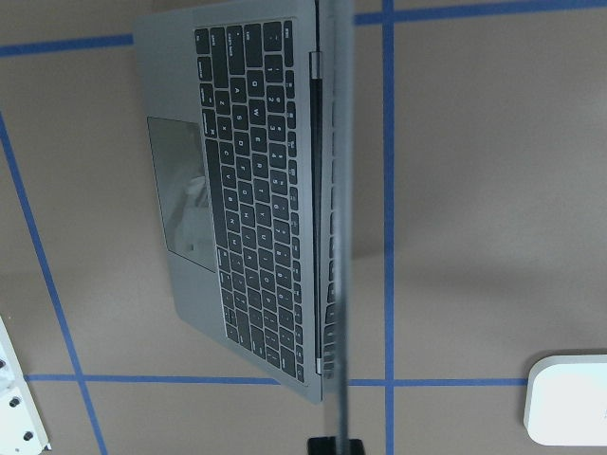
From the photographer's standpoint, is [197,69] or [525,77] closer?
[197,69]

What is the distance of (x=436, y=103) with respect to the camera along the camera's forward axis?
1.265 ft

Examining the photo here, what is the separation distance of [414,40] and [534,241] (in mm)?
217

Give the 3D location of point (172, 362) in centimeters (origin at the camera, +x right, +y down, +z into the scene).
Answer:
(-15.5, 15.8, 52.1)

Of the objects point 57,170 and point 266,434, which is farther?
point 266,434

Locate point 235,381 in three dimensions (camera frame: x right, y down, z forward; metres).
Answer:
(-0.080, 0.180, 0.519)

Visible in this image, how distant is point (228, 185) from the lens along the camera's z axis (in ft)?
1.15

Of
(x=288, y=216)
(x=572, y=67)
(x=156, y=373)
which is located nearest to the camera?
(x=288, y=216)

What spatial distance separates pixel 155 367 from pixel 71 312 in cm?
11.6

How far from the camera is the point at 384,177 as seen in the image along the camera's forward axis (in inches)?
16.19

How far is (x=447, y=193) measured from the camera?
411 millimetres

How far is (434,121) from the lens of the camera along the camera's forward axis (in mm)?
390

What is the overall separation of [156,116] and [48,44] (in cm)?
12.3

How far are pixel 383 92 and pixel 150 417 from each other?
18.70 inches

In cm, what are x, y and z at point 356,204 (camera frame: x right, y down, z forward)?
(5.1, -2.4, 42.2)

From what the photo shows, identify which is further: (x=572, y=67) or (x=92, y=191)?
(x=92, y=191)

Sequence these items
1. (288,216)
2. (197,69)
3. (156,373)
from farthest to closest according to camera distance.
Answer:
(156,373), (197,69), (288,216)

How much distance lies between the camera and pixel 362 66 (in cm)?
38.2

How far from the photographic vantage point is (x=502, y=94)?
37.7cm

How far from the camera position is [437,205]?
415 millimetres

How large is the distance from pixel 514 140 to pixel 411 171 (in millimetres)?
92

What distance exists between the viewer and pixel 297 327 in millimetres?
346

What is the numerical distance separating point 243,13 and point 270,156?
0.309 feet
